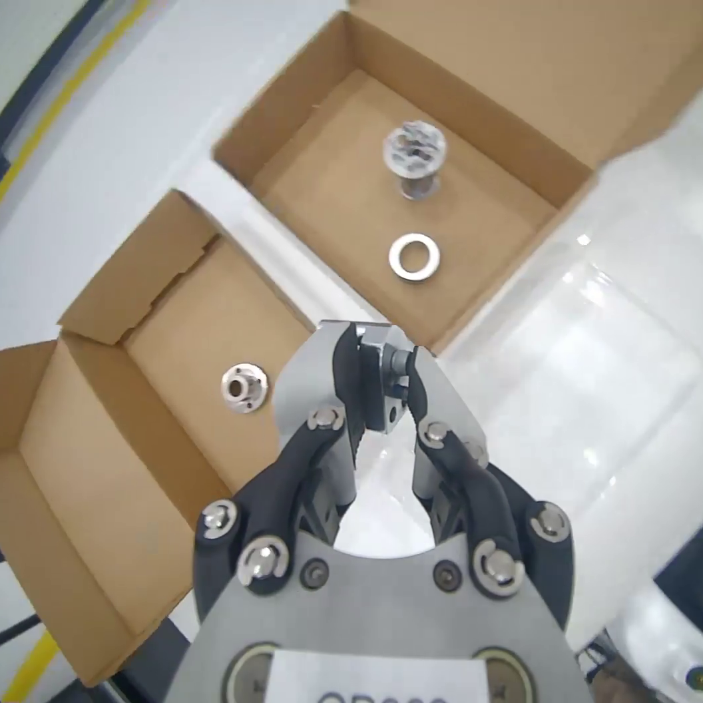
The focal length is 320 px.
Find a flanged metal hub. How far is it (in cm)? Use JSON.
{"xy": [247, 387], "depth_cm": 35.0}
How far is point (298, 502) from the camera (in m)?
0.076
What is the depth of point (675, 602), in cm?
50.3
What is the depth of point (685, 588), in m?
0.511
